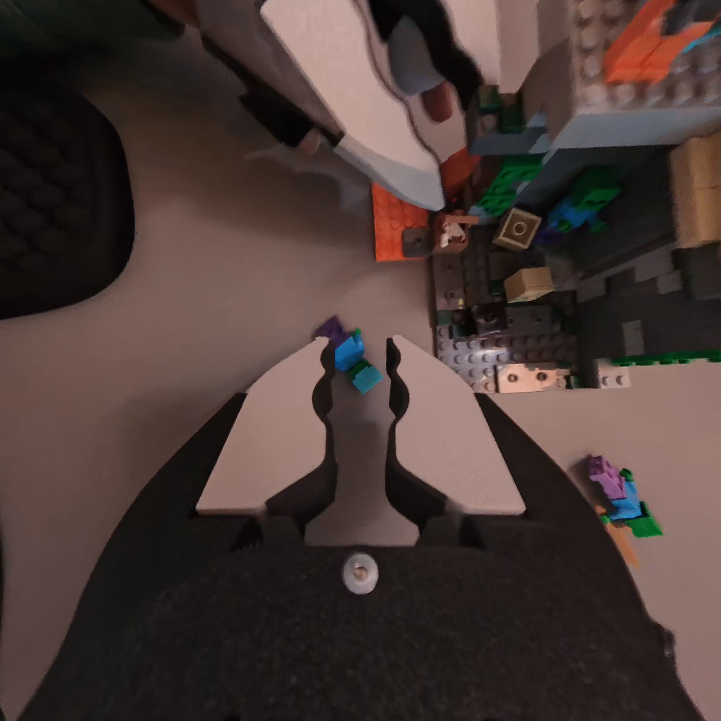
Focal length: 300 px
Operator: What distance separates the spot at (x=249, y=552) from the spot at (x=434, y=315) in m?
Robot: ~0.152 metres
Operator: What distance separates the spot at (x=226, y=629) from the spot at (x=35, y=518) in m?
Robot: ~0.212 metres
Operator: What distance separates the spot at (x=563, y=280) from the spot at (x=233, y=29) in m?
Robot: ~0.182 metres
